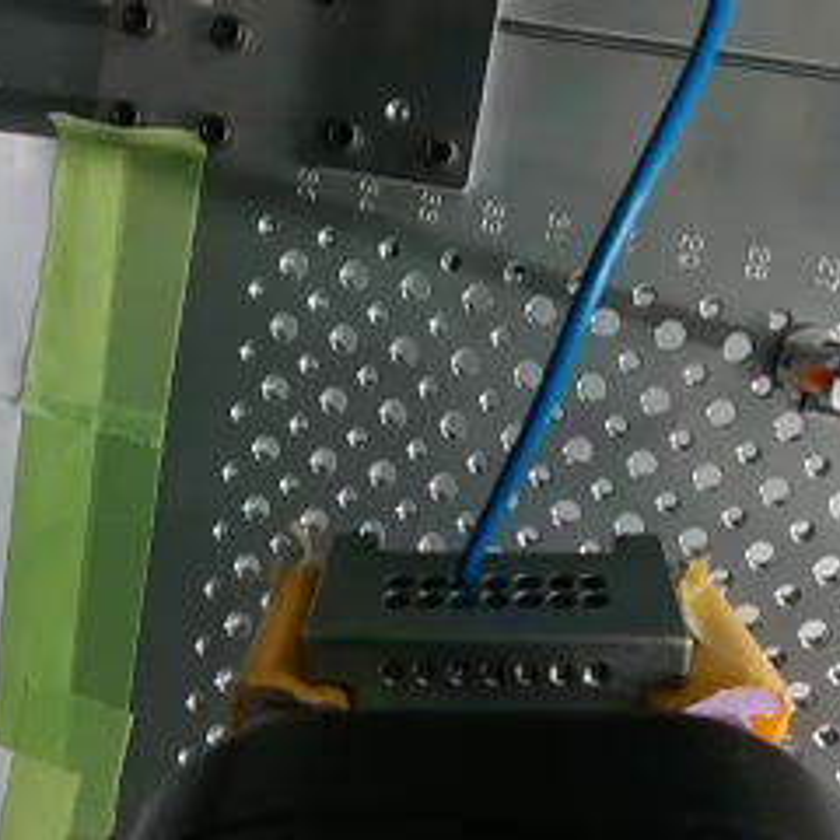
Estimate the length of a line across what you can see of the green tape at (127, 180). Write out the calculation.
True size ≈ 21.6 cm
Opposite edges: (57, 763), (131, 131)
Apparent size = sqrt((131 - 57)^2 + (763 - 131)^2) = 636 px
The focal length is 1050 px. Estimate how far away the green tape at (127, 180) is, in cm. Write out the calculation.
Distance = focal length * true size / apparent size = 1050 * 21.6 / 636 = 35.7 cm
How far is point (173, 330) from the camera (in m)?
0.343
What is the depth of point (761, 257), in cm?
31.0
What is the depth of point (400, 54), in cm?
31.6
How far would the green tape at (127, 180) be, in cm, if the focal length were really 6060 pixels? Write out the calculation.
Distance = focal length * true size / apparent size = 6060 * 21.6 / 636 = 205.8 cm
